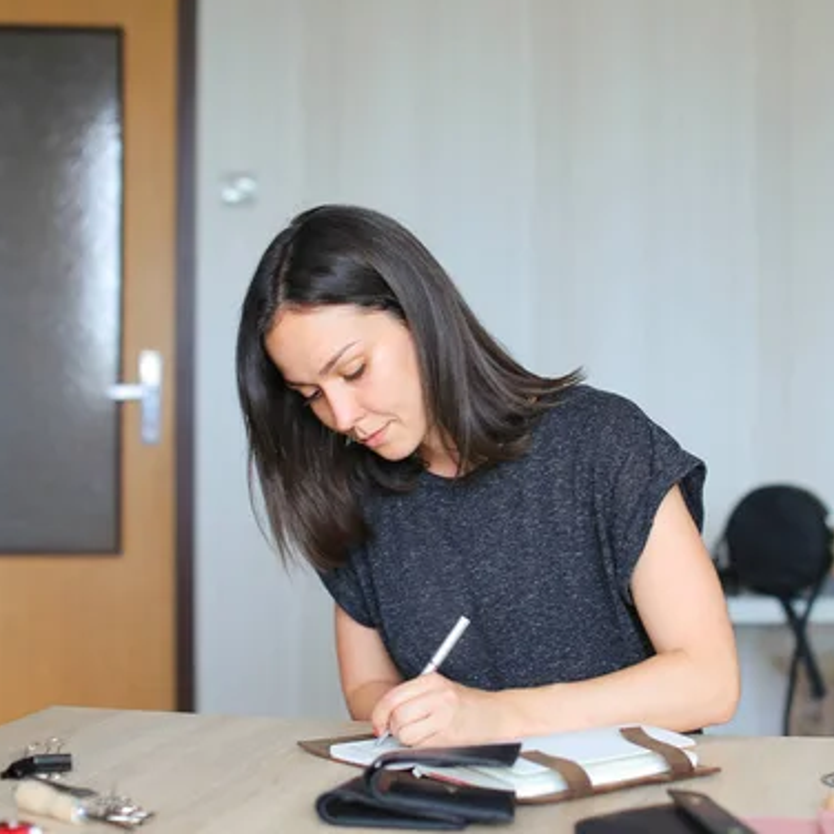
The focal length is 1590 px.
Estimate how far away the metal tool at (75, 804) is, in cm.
133.7
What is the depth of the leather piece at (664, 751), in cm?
143.7
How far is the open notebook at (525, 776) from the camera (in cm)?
140.1
